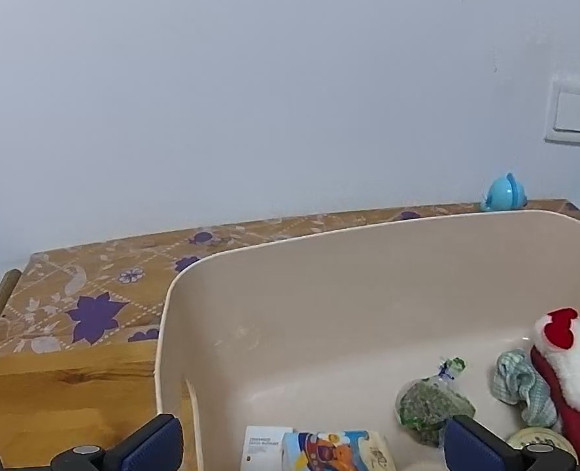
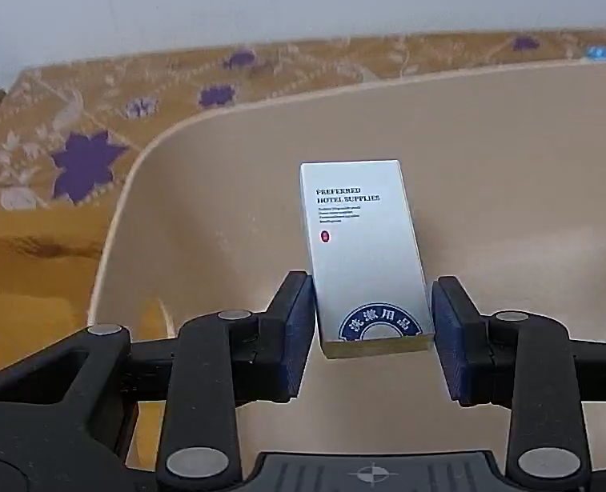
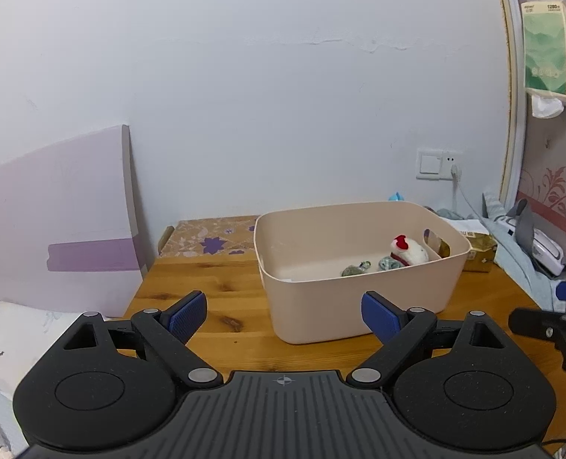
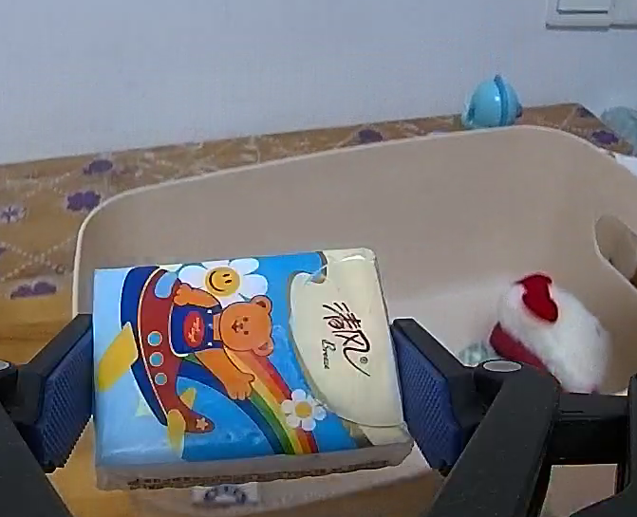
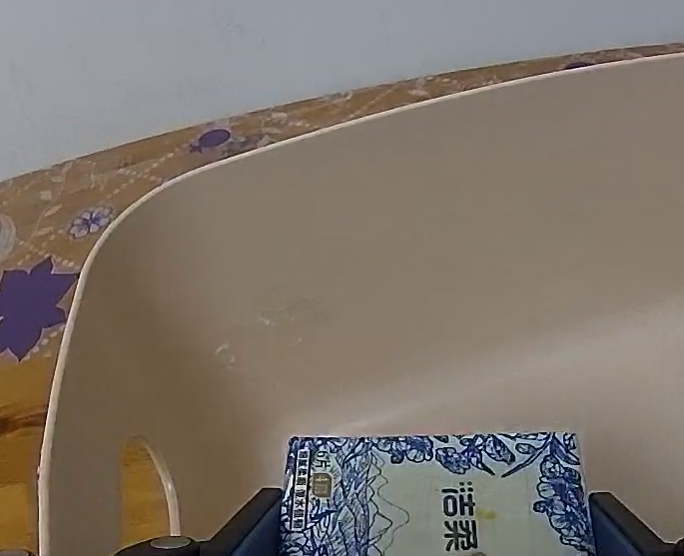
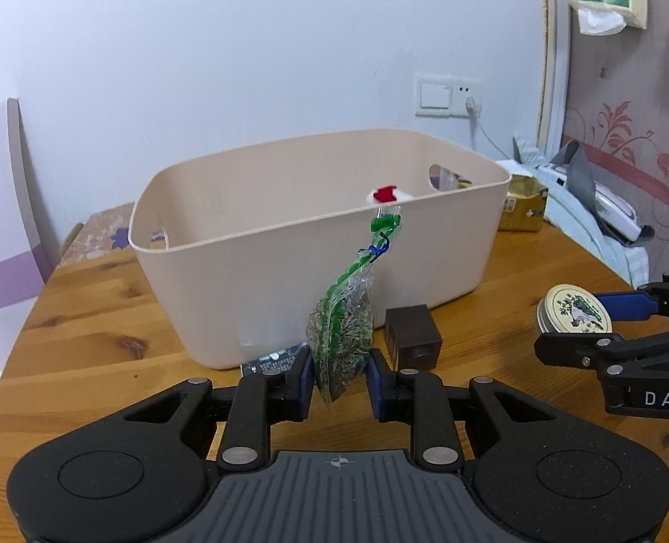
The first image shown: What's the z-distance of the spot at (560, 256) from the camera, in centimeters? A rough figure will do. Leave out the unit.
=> 33
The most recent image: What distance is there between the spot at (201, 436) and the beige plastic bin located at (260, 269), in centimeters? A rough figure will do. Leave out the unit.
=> 12
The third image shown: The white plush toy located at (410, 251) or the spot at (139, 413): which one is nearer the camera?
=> spot at (139, 413)
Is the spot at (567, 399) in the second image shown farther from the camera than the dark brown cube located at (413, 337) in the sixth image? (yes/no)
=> No.
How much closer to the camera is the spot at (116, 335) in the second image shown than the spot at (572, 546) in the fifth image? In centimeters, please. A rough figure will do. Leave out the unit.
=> 3
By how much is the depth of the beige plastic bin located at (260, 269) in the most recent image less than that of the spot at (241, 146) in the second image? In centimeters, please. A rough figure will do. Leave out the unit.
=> 6
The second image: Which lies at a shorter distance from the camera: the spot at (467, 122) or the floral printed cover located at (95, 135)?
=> spot at (467, 122)
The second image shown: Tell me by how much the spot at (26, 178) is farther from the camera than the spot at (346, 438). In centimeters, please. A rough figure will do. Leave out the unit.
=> 16
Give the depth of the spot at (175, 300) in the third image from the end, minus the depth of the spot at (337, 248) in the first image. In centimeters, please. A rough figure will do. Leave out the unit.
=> -17
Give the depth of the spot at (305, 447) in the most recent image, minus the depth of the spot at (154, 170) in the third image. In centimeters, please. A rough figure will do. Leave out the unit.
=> -48
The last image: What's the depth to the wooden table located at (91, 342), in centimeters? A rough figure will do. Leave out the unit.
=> 27
